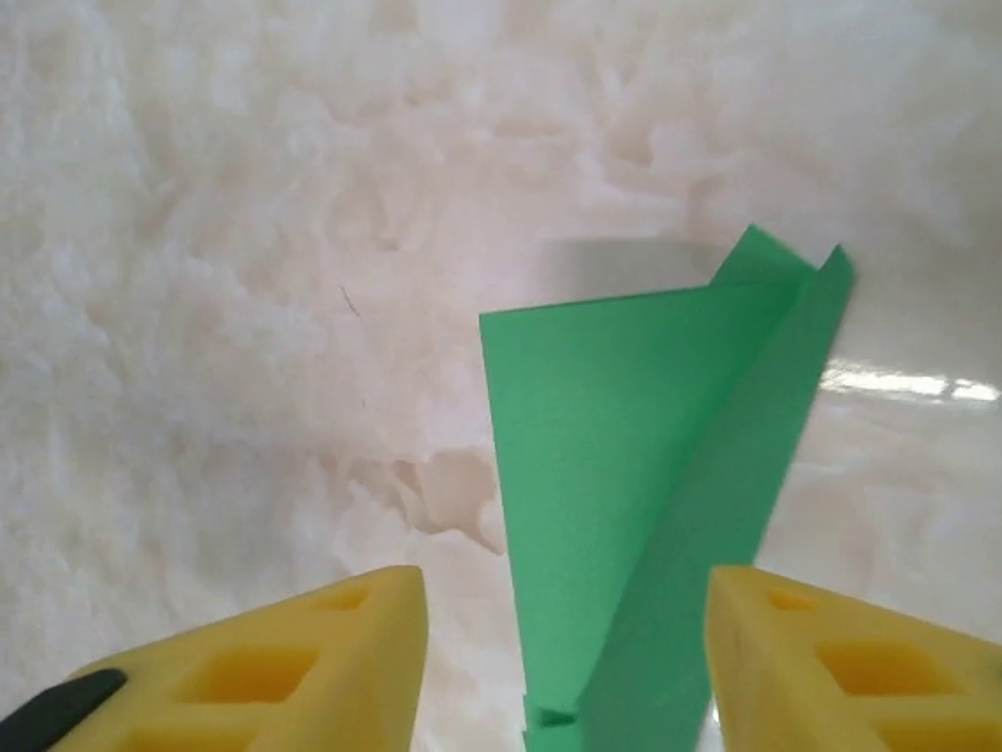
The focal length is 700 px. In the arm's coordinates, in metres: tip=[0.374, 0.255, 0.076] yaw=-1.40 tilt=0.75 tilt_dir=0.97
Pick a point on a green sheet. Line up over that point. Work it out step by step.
Green sheet: pixel (652, 409)
Spot straight below the gripper: (736, 511)
Offset right in the image ≈ -0.015 m
Offset up in the image ≈ 0.022 m
Image right, in the arm's axes = (cos(yaw), sin(yaw)) = (cos(-1.40), sin(-1.40)) = (0.170, -0.985)
Image up, in the arm's axes = (-sin(yaw), cos(yaw)) = (0.985, 0.170)
Move = offset right × image right + offset up × image up = -0.015 × (0.170, -0.985) + 0.022 × (0.985, 0.170) = (0.019, 0.019) m
New position = tip + move = (0.374, 0.255) + (0.019, 0.019) = (0.393, 0.274) m
Length of the move = √(0.019² + 0.019²) = 0.027 m
Lined up to begin with (within 0.02 m)? 0.027 ≥ 0.02, so no
